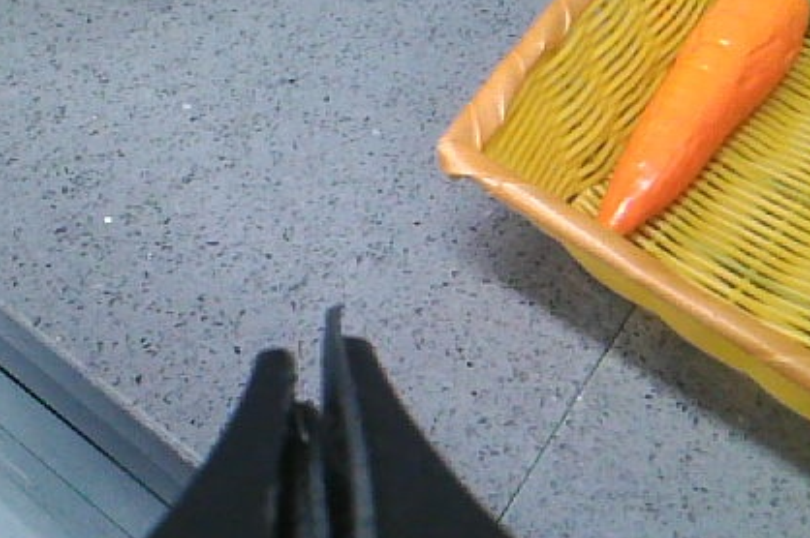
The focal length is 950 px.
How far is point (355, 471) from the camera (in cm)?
8.5
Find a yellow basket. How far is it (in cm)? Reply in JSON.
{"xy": [783, 264], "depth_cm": 34.4}
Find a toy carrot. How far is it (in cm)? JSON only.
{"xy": [737, 55], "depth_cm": 35.9}
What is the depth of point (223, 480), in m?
0.08
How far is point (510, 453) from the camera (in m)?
0.31
